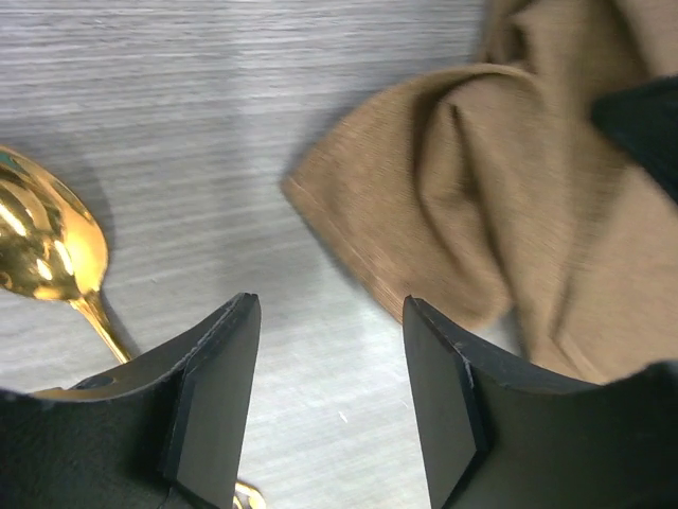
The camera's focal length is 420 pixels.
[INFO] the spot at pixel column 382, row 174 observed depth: 18.7 cm
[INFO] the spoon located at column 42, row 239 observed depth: 13.7 cm
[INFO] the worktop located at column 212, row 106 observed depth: 16.8 cm
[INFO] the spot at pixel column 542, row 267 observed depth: 20.6 cm
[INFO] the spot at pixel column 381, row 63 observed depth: 18.5 cm
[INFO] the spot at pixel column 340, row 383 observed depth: 20.5 cm
